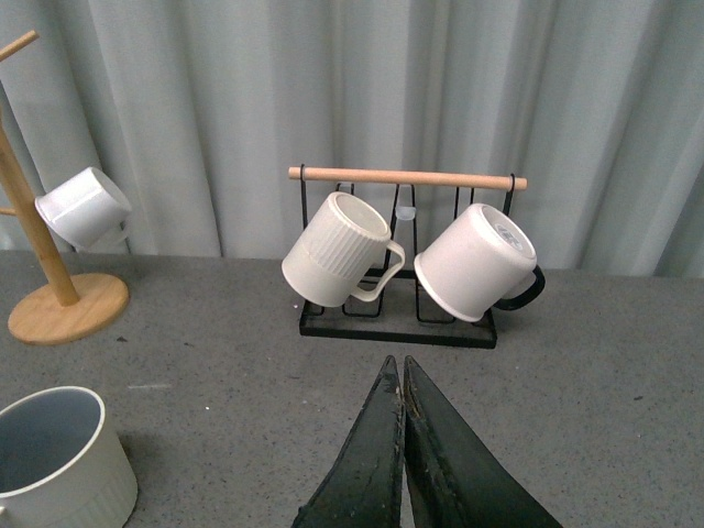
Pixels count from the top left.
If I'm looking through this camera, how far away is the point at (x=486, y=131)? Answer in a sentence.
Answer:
The image puts the point at (x=486, y=131) at a depth of 54.8 cm.
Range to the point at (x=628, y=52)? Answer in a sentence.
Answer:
The estimated depth of the point at (x=628, y=52) from the camera is 47.6 cm.
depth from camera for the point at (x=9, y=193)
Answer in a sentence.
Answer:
The estimated depth of the point at (x=9, y=193) from the camera is 44.6 cm.
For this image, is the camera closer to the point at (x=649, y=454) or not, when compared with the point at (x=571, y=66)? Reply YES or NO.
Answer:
YES
